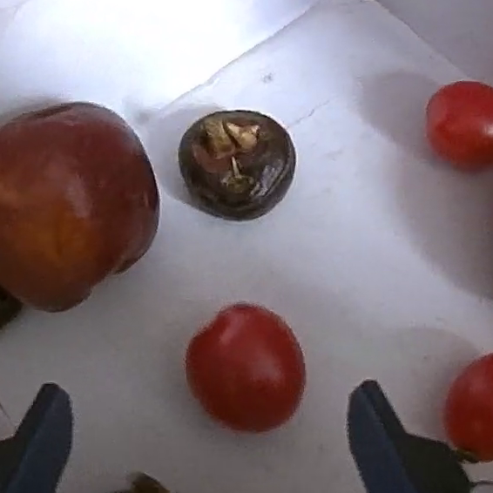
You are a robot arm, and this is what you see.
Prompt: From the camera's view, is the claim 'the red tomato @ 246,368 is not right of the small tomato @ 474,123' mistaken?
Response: No.

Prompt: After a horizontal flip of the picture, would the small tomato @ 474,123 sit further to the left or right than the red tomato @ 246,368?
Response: Left.

